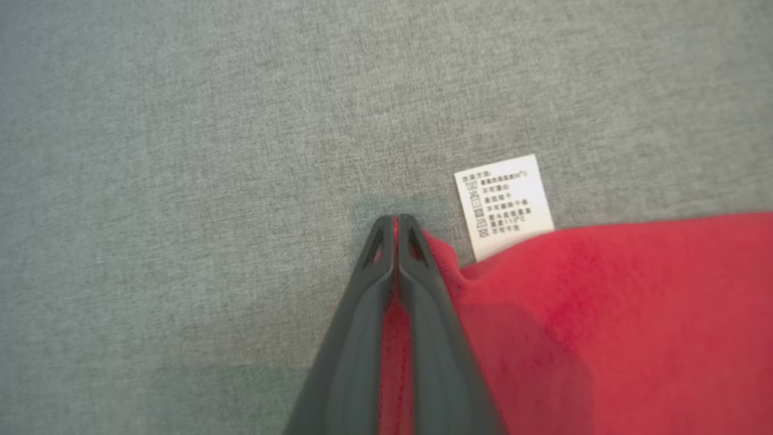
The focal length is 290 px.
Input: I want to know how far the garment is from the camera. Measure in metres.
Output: Measured from the camera, the garment is 0.084 metres away.
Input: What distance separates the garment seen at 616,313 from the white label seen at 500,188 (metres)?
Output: The vector from the garment seen at 616,313 to the white label seen at 500,188 has a length of 0.049 metres.
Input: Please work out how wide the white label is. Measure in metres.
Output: The true width of the white label is 0.025 metres.
